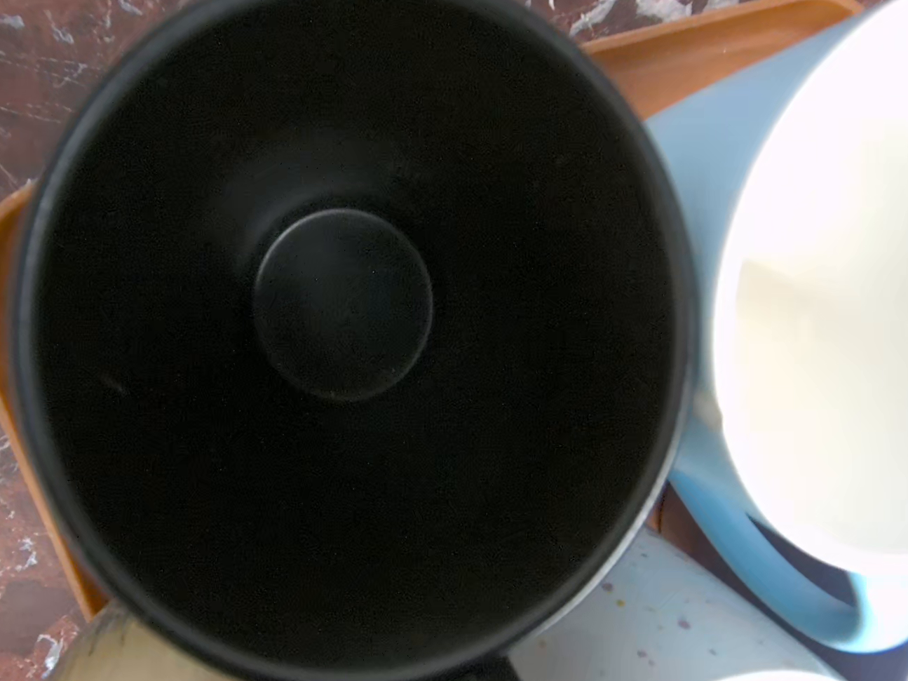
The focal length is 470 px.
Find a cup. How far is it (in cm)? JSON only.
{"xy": [864, 164], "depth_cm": 9.5}
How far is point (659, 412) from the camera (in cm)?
6.9
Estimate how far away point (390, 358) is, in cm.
15.1
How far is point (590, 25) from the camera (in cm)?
15.9
